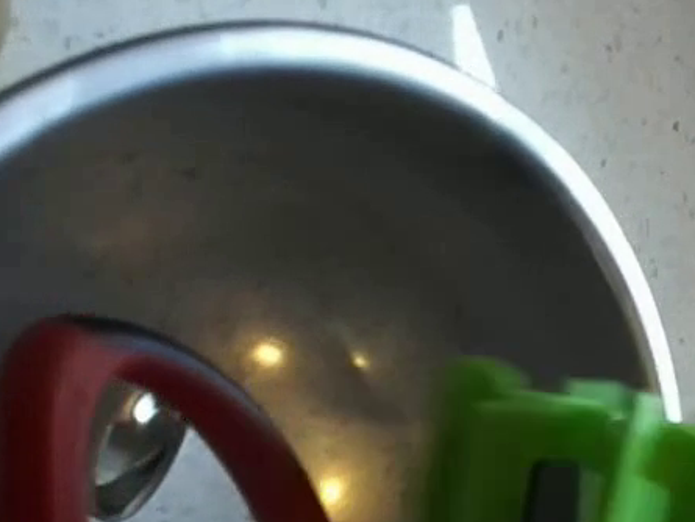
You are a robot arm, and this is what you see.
What's the camera depth reading for the spot at <597, 227>? Answer in mm. Answer in JSON. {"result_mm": 228}
What depth would a depth sensor at the camera report for the spot at <497, 260>? Answer in mm. Answer in JSON. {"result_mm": 244}
quick q: the spot at <261, 103> under 100 mm from the cam? Answer in JSON. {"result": false}
What distance is there between the spot at <677, 141> and the spot at <597, 227>? Answer in mm. Answer in JSON. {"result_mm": 163}
I'm wondering how far the spot at <53, 105> is from the spot at <19, 39>. Answer in mm. Answer in JSON. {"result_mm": 90}
depth of the spot at <53, 105>
Answer in mm. Answer in JSON. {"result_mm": 156}
